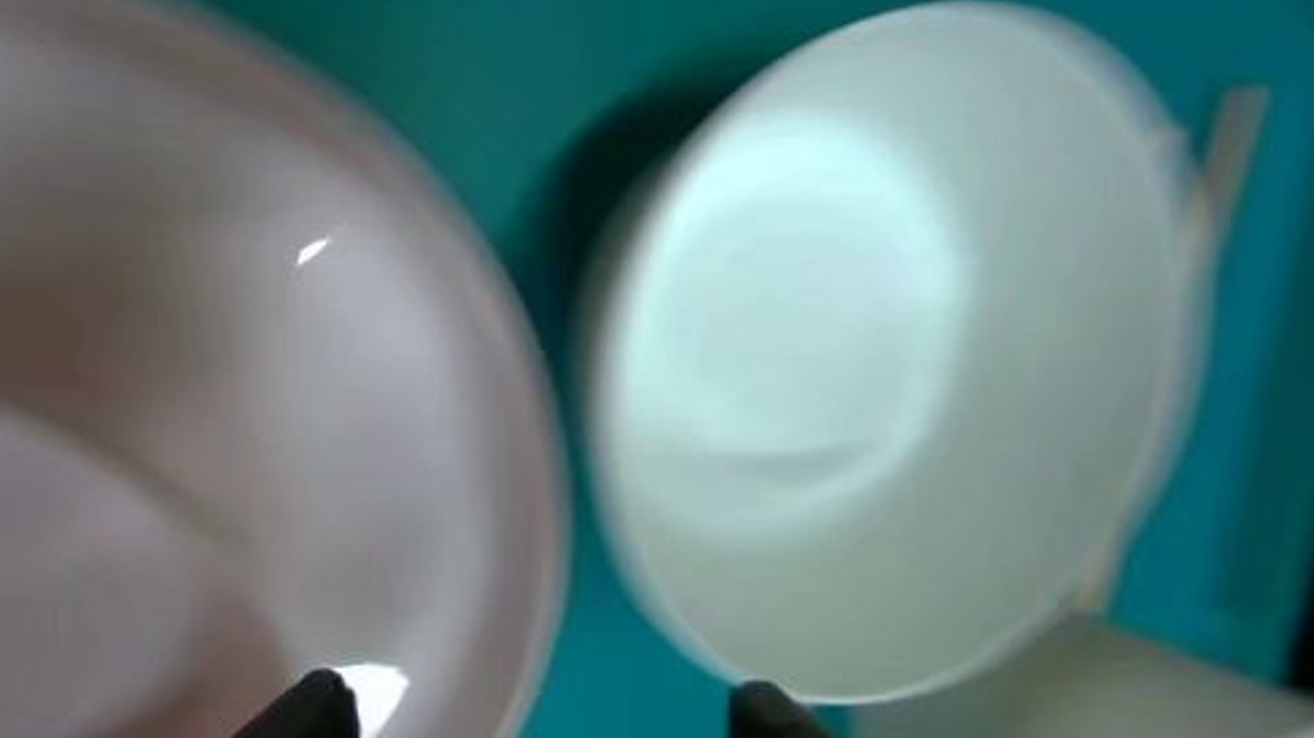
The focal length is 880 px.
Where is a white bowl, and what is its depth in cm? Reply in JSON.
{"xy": [892, 338], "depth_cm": 18.9}
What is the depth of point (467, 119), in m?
0.16
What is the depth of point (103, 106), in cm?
13.6
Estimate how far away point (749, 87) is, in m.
0.16
